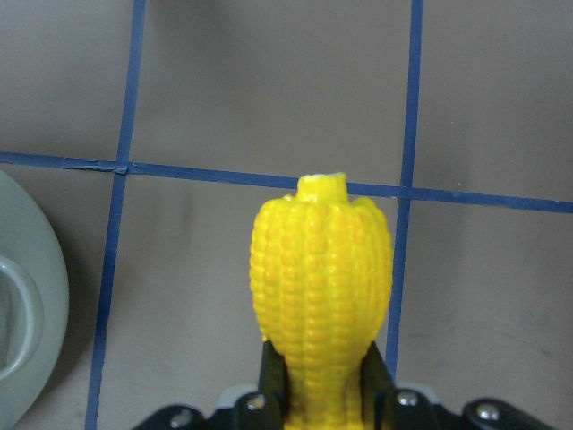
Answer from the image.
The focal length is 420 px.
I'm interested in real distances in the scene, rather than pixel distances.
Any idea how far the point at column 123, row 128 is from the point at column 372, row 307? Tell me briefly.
Just about 29.3 cm.

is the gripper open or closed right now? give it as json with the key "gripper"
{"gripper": "closed on an object"}

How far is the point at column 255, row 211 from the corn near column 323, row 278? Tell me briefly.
About 22.8 cm.

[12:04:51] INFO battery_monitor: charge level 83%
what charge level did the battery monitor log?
83%

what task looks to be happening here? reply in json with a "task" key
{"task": "picking up or moving a yellow toy corn"}

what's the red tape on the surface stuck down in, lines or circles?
lines, but the tape is blue

